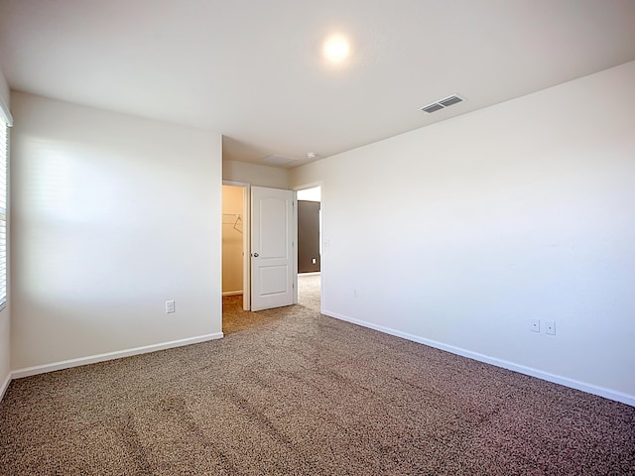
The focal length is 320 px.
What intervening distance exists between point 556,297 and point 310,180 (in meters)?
3.71

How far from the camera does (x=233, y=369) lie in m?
2.93

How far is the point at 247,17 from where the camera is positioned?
5.98ft

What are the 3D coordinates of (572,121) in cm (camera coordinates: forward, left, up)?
(256, -207, 94)

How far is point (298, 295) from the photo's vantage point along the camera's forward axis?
635 cm

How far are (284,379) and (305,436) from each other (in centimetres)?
82

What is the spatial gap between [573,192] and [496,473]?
2169mm

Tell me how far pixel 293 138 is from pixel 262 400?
296cm

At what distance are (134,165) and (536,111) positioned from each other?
3834mm

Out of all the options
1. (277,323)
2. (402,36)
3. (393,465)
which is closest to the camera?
(393,465)

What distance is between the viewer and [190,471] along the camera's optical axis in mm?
1640

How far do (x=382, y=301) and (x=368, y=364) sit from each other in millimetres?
1211

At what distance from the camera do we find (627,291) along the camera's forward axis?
2.34 metres

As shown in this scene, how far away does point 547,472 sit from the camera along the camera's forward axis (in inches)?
64.4

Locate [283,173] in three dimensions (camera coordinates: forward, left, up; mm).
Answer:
(5734, 619, 1175)

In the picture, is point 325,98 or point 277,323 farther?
point 277,323

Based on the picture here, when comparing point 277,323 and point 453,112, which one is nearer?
point 453,112

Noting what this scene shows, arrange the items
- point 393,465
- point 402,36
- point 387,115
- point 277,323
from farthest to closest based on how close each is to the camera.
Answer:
point 277,323, point 387,115, point 402,36, point 393,465

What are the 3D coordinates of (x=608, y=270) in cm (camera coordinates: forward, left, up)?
(241, -222, -25)

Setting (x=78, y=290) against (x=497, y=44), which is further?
(x=78, y=290)

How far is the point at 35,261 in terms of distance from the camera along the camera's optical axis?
279cm

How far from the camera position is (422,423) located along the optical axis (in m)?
2.06

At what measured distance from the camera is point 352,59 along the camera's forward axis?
2.25 m
